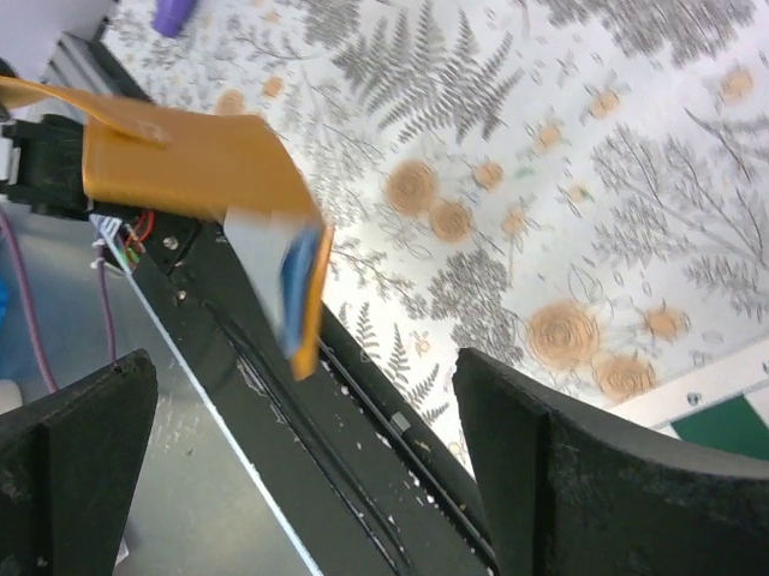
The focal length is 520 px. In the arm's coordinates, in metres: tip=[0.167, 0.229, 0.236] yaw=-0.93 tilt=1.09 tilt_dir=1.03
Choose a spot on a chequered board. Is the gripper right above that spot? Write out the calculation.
Chequered board: pixel (735, 405)
Where the gripper would land: (521, 345)
Error right in the picture: about 0.106 m
Error up in the picture: about -0.032 m
Picture right, in the arm's axes = (cos(yaw), sin(yaw)) = (cos(-0.93), sin(-0.93)) = (0.598, -0.802)
Picture up, in the arm's axes = (-sin(yaw), cos(yaw)) = (0.802, 0.598)
Move = error right * picture right + error up * picture up = 0.106 * (0.598, -0.802) + (-0.032) * (0.802, 0.598) = (0.038, -0.104) m
Goal = tip + move = (0.167, 0.229) + (0.038, -0.104) = (0.205, 0.125) m
Distance to move = sqrt(0.038^2 + (-0.104)^2) = 0.111 m
Lined up (within 0.02 m)? 0.111 >= 0.02, so no
